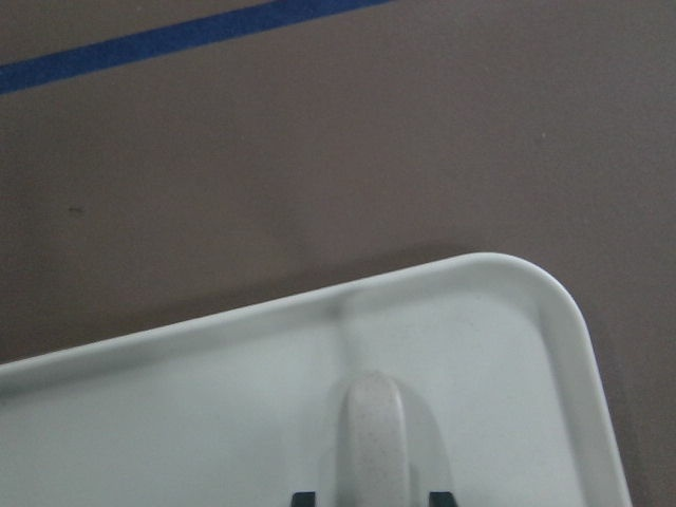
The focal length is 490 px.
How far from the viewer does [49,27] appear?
6.77 inches

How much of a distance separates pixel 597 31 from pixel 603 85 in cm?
2.1

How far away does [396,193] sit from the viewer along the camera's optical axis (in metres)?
0.173

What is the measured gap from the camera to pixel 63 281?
165mm

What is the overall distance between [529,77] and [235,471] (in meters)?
0.170

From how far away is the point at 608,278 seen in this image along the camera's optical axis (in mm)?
173

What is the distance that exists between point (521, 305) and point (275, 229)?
0.088m

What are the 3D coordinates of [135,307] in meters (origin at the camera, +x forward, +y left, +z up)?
(0.166, 0.068, -0.017)

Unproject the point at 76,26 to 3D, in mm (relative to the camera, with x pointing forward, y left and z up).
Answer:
(172, 92, 81)

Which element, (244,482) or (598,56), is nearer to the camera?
(244,482)

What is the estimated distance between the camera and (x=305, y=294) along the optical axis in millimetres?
158

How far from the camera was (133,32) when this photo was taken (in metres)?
0.173

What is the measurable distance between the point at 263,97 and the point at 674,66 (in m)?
0.152

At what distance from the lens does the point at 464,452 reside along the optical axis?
6.41 inches

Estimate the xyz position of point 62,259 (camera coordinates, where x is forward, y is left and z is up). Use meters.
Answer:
(0.166, 0.093, -0.001)

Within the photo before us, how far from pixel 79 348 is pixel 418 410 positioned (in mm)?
110

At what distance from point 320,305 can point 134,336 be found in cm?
5.9

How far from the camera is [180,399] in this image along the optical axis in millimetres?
161

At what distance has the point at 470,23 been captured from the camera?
0.586 ft
